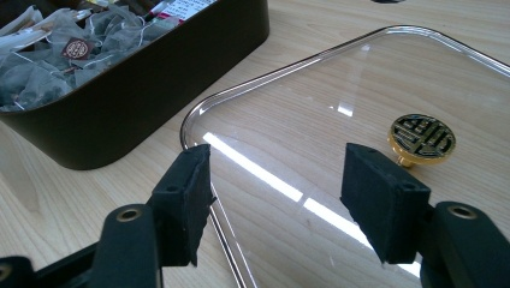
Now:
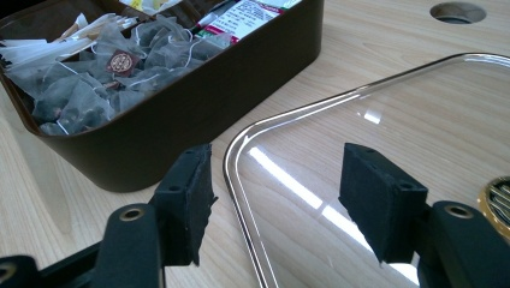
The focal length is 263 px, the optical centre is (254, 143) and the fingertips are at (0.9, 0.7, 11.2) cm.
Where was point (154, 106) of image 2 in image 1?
[109, 80]
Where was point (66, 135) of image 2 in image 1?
[22, 110]
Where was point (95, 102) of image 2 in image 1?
[52, 83]
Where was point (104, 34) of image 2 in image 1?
[57, 24]
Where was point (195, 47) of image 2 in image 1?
[146, 30]
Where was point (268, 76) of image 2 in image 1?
[219, 55]
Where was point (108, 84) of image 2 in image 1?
[66, 70]
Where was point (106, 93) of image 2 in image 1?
[63, 76]
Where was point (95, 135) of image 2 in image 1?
[53, 108]
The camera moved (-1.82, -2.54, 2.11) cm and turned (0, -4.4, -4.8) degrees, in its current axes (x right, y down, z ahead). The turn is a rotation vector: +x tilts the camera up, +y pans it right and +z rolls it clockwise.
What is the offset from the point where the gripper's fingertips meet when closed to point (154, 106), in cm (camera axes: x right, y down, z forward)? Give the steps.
Same point in image 1: (109, 80)
Lens distortion: small
Corrected for the turn = (109, 80) rotated by (0, 4.4, 4.8) degrees = (140, 72)
Parallax in y = 72 - 106 = -34 px
Pixels from centre = 72 - 143 = -71 px
Depth = (focal length · move down - pixels from centre · move ahead) / parallax = (263 · (-2.54) - (-71) · 2.11) / (-34) = (-668.02 - (-149.81)) / (-34) = -518.21 / (-34) = 15.2 cm
Right of the camera = (x - centre x) · depth / focal length = (154 - 254) · 15.2 / 263 = -5.8 cm
Down from the camera = (y - centre y) · depth / focal length = (106 - 143) · 15.2 / 263 = -2.1 cm
From the fingertips = (right, down, depth) - fingertips = (-5.8, -2.1, 15.2) - (0.9, 0.7, 11.2) = (-6.7, -2.8, 4.0) cm
Between the fingers? no
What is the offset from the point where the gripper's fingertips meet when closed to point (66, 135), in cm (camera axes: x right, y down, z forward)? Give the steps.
Same point in image 1: (22, 110)
Lens distortion: small
Corrected for the turn = (22, 110) rotated by (0, 4.4, 4.8) degrees = (59, 95)
Parallax in y = 95 - 135 = -40 px
Pixels from centre = 95 - 143 = -48 px
Depth = (focal length · move down - pixels from centre · move ahead) / parallax = (263 · (-2.54) - (-48) · 2.11) / (-40) = (-668.02 - (-101.28)) / (-40) = -566.74 / (-40) = 14.2 cm
Right of the camera ≈ -10.3 cm
Down from the camera ≈ -0.5 cm
From the fingertips = (right, down, depth) - fingertips = (-10.3, -0.5, 14.2) - (0.9, 0.7, 11.2) = (-11.2, -1.2, 3.0) cm
Between the fingers? no
